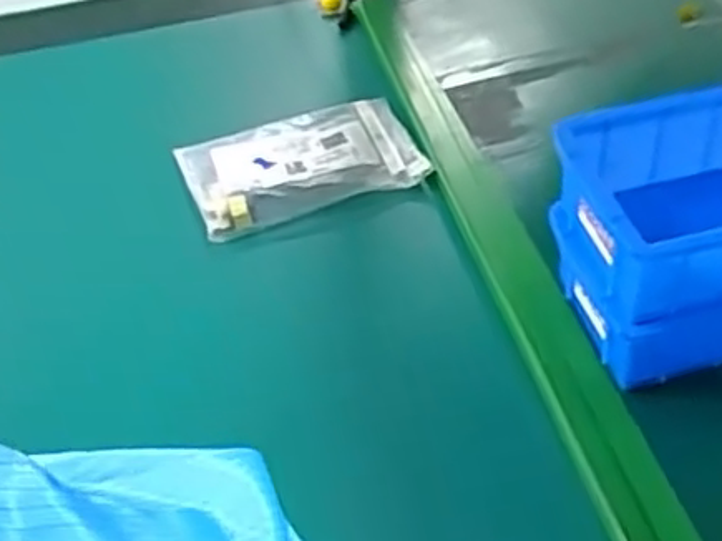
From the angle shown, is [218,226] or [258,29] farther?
[258,29]

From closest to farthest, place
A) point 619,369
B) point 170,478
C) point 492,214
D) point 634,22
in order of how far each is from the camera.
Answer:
point 170,478
point 619,369
point 492,214
point 634,22

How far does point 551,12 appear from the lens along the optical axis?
2.322 feet

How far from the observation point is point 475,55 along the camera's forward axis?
0.688m

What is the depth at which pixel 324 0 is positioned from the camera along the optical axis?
2.455 feet

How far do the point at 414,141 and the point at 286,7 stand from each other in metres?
0.168

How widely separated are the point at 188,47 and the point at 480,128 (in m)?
0.218

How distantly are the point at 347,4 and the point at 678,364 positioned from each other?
0.381 metres

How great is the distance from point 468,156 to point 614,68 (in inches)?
4.82

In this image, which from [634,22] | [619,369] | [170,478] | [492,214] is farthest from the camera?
[634,22]

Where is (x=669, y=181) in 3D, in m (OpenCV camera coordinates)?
(0.159, -0.046, 0.512)

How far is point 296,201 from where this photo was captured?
0.604 meters

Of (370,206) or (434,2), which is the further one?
(434,2)

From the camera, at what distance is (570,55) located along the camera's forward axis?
0.669m

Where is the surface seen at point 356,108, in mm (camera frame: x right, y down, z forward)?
(-3, -106, 658)

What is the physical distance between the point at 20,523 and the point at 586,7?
0.578m

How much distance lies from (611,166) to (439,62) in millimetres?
225

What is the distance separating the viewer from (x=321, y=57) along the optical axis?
0.726 m

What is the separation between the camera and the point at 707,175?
0.514 m

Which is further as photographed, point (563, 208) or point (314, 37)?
point (314, 37)

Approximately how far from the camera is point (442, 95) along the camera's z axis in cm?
64.7

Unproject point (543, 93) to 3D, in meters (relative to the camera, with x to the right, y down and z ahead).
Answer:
(0.117, -0.114, 0.643)

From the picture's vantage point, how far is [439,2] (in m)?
0.708
